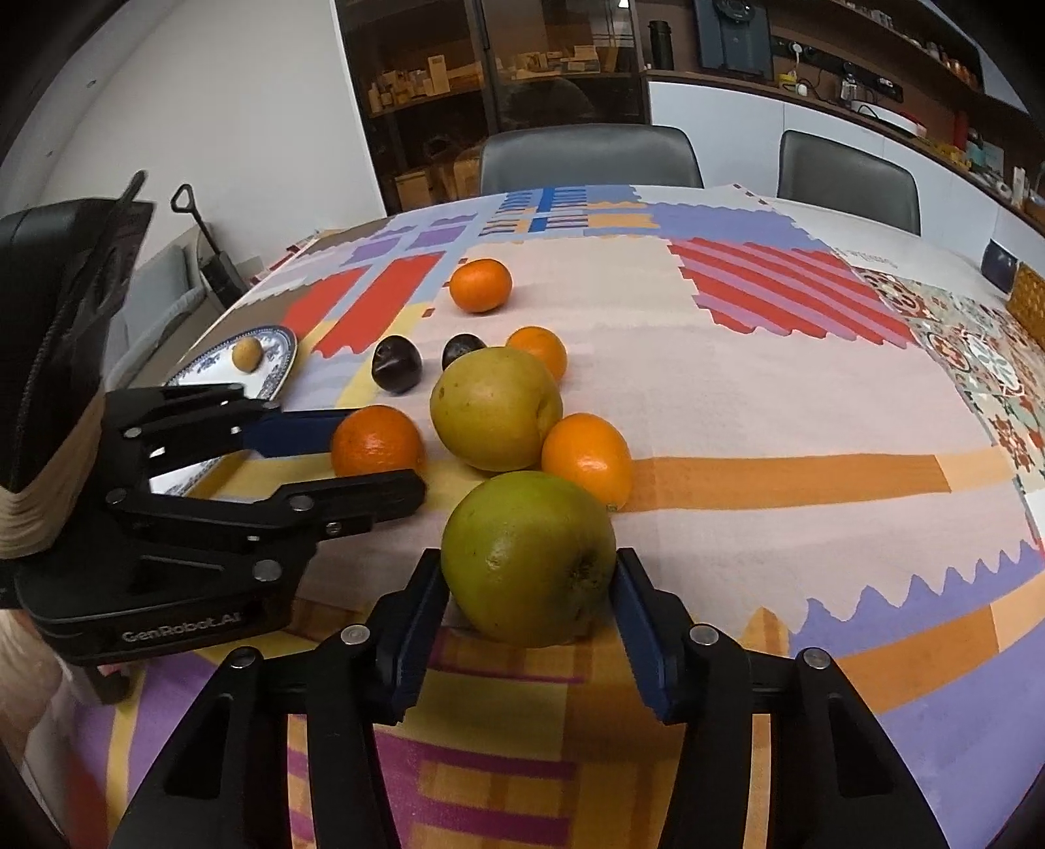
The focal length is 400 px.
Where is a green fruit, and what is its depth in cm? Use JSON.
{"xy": [528, 543], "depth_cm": 8.9}
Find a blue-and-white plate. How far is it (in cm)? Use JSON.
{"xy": [212, 366], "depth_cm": 28.0}
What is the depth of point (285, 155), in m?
1.109
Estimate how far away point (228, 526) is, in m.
0.081
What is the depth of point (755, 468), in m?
0.146
